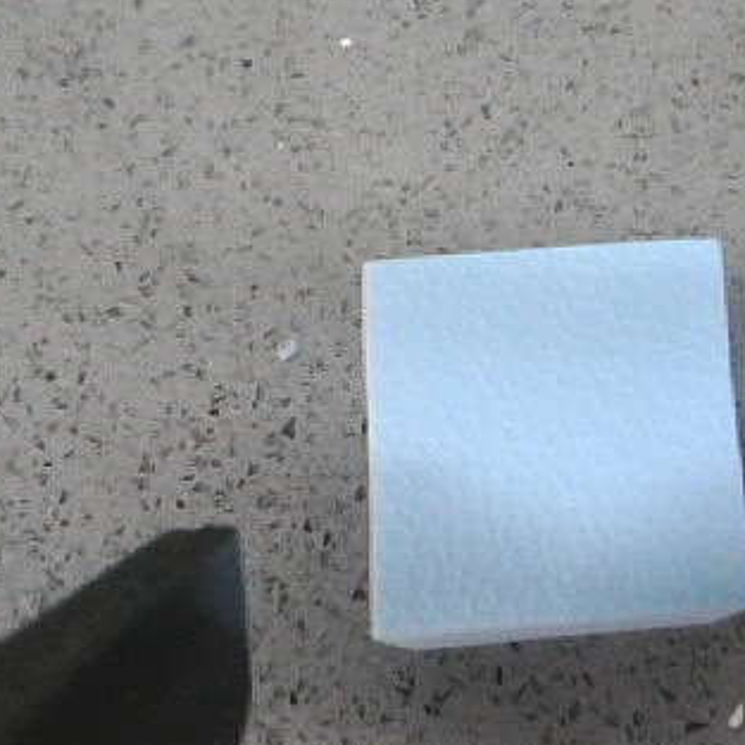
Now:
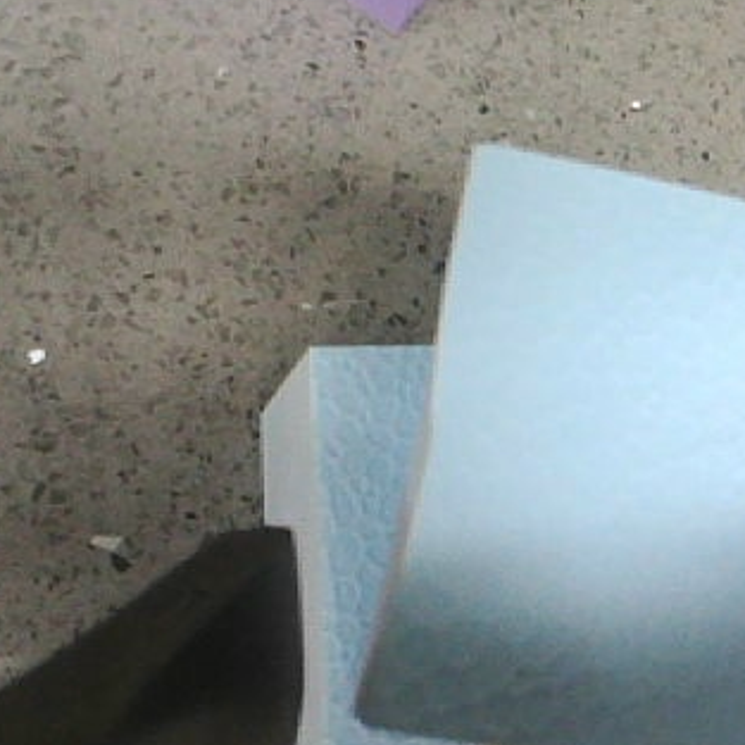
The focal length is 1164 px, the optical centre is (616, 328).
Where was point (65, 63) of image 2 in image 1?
out of view
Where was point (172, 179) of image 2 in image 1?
out of view
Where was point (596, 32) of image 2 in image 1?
out of view
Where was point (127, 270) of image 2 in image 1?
out of view
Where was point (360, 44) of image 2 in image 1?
out of view
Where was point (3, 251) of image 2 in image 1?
out of view
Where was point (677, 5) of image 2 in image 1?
out of view
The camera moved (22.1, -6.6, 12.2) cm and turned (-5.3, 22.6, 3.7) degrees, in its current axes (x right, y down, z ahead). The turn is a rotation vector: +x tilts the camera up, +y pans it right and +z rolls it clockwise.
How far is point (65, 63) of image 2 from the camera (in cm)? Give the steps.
Same point in image 1: out of view, so can't triangulate
Estimated depth ≈ 22.7 cm
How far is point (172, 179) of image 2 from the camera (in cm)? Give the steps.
Same point in image 1: out of view, so can't triangulate
Estimated depth ≈ 22.9 cm
